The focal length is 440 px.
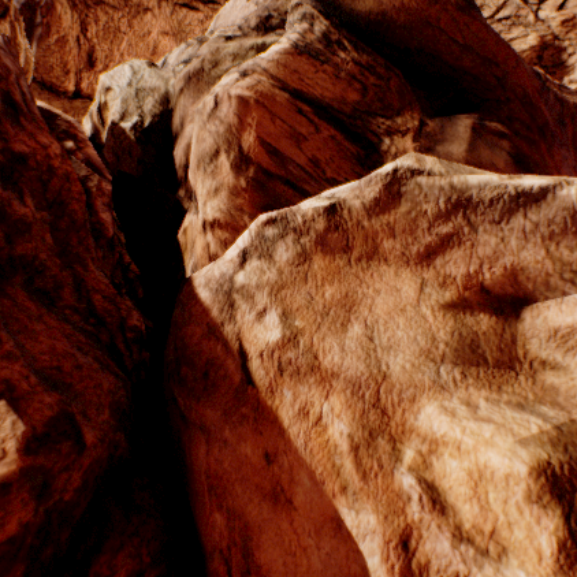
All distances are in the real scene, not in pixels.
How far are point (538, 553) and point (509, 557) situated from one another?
232 mm

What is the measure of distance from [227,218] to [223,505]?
4.78 meters

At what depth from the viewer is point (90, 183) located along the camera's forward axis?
7.86m

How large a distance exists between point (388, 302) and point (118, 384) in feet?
11.1

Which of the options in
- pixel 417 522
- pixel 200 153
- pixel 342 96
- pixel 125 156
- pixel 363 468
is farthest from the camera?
pixel 125 156

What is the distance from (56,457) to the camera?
3750mm

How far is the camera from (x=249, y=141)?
8.04 meters

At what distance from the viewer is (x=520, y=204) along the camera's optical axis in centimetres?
435

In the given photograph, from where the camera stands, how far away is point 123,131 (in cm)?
1266

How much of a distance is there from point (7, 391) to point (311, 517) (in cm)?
318

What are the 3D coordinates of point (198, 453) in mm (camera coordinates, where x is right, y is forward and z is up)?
(-1067, 5260, -1958)

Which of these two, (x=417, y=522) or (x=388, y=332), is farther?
(x=388, y=332)

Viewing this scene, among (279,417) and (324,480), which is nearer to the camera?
(324,480)

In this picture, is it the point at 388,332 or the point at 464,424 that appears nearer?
the point at 464,424

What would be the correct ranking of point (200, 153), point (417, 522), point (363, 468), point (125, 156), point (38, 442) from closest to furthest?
point (38, 442), point (417, 522), point (363, 468), point (200, 153), point (125, 156)

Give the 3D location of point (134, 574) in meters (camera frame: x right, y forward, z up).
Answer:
(-1.52, 4.39, -2.83)

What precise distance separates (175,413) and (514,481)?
3865 mm

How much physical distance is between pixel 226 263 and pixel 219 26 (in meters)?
14.0

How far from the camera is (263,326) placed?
17.2 feet

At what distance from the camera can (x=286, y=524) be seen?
185 inches

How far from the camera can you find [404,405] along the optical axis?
460cm

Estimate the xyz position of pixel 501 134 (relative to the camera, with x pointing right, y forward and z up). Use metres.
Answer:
(4.62, 9.41, 3.35)

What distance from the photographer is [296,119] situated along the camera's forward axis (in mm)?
8730
